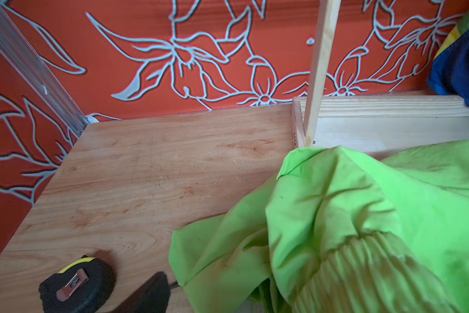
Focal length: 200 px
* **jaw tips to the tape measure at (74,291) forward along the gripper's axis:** 94 millimetres.
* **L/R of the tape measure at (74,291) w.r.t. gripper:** Left.
